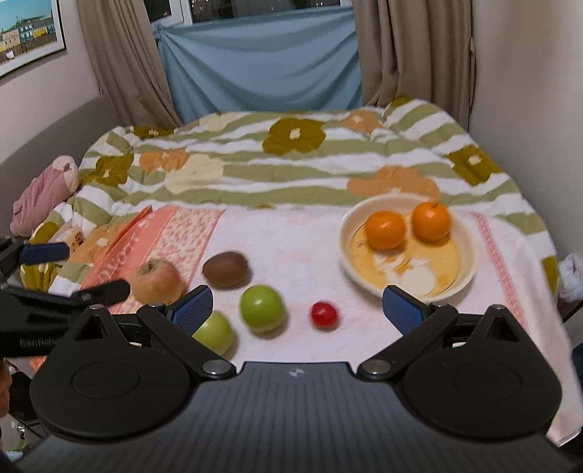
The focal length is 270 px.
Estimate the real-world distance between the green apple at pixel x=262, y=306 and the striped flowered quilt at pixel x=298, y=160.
0.723 m
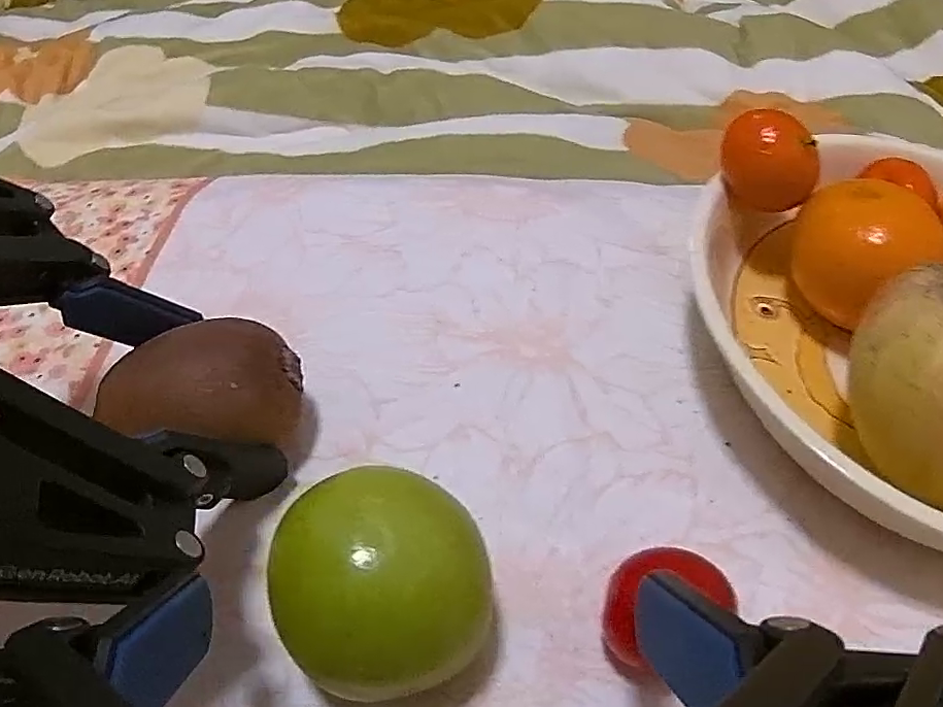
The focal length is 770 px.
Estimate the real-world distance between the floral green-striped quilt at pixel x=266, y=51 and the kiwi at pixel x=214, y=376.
0.730 m
